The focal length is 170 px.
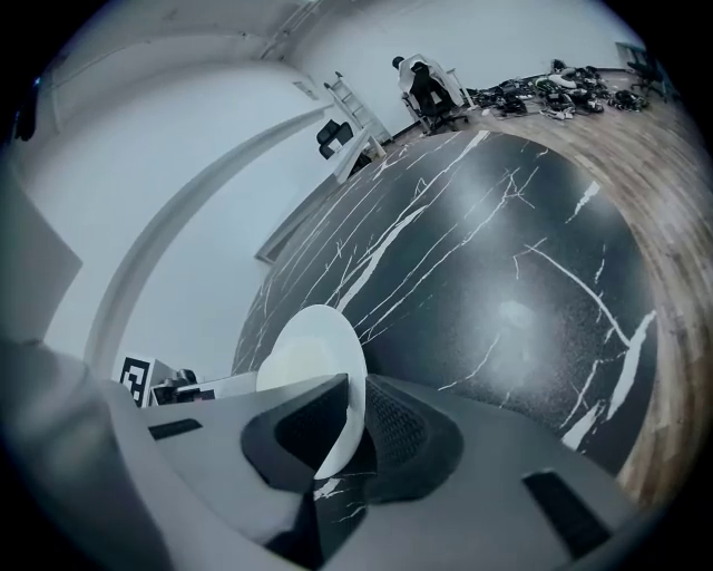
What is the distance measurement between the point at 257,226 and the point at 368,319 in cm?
149.6

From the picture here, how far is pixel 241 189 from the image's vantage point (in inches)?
46.03

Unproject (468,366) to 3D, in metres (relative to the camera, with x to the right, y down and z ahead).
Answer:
(0.065, 0.045, 0.082)

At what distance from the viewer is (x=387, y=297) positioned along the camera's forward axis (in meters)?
0.15

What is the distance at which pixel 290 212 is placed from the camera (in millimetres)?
827

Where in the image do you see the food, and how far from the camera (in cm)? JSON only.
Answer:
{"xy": [294, 363], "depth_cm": 15.2}

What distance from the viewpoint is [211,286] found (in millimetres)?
934

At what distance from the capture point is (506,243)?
95 millimetres

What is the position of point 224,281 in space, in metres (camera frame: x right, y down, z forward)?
(-0.934, -0.050, 1.006)

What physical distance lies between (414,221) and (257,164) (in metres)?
1.93

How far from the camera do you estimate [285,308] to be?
11.81 inches

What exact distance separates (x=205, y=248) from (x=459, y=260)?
4.691ft

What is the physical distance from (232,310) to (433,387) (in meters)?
1.31

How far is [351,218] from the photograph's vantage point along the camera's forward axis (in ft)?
0.97

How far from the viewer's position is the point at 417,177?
215mm

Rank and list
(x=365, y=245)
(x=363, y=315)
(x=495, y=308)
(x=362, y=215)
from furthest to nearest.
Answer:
(x=362, y=215)
(x=365, y=245)
(x=363, y=315)
(x=495, y=308)

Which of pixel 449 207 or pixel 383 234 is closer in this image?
pixel 449 207

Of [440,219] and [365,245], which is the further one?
[365,245]
